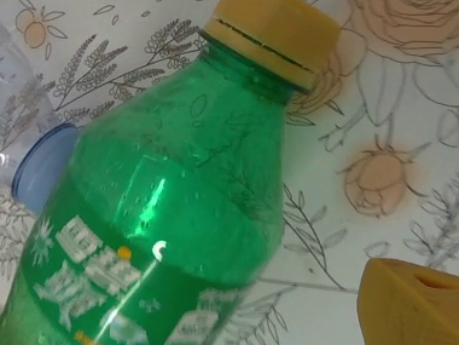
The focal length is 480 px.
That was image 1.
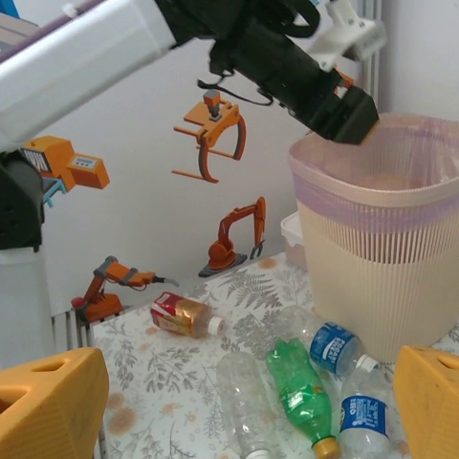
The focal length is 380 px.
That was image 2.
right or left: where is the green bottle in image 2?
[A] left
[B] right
B

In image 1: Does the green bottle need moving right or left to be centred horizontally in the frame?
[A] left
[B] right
B

